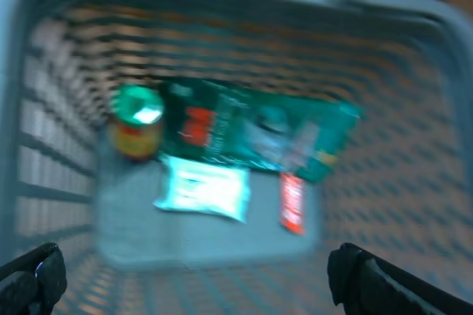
(1) After a horizontal flip of the picture, would the red-and-white packet near (291,183) sit further to the left or right than the ribbed green lid near (139,110)?
Solution: Left.
(2) Which side of the photo, bottom or top, should a crop start from so that the ribbed green lid near (139,110) disappears before the red-and-white packet near (291,183)?
Solution: Top.
(3) On the horizontal interval spanning the centers of the red-and-white packet near (291,183) and the ribbed green lid near (139,110), which end, right or left, is the red-and-white packet near (291,183) at?
Solution: Right.
